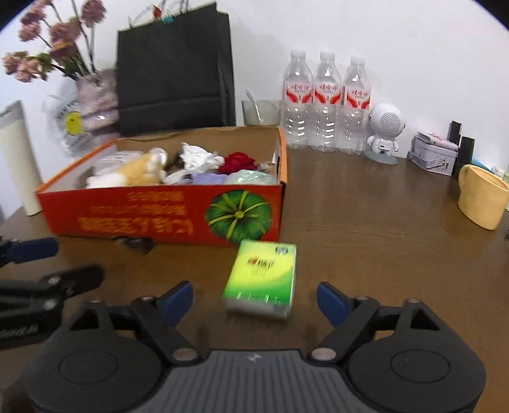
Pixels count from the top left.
Suppose a laser rangefinder on the camera measures both. Which reflection returns sooner, the flower vase or the green tissue pack? Answer: the green tissue pack
Would it be accurate to say the green tissue pack is farther from the camera than the flower vase? Answer: no
A vertical partition drawn in the image halfway between the flower vase and the green tissue pack splits the picture in two. Which part holds the green tissue pack: right or left? Answer: right
If each half of the frame held a separate inventory, which half's inventory, right or left, would contain the tin @ 434,152? Answer: right
Should the camera swing left or right to carry the tin @ 434,152 away from the centre of the view? Answer: left
Taking horizontal pixel position as a number rising toward the right, does the green tissue pack score lower than the flower vase? Answer: no
